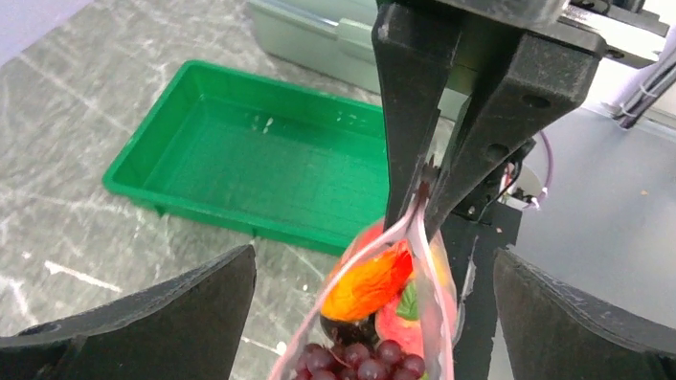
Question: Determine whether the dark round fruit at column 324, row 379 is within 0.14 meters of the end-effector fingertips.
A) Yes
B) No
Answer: B

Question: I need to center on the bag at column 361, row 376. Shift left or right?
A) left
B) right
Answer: A

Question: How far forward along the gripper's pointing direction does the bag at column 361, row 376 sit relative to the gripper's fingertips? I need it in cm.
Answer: 1.3 centimeters.

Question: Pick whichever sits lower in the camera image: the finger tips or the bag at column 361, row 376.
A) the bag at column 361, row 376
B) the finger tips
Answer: A

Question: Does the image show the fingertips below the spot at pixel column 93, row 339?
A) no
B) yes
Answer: A

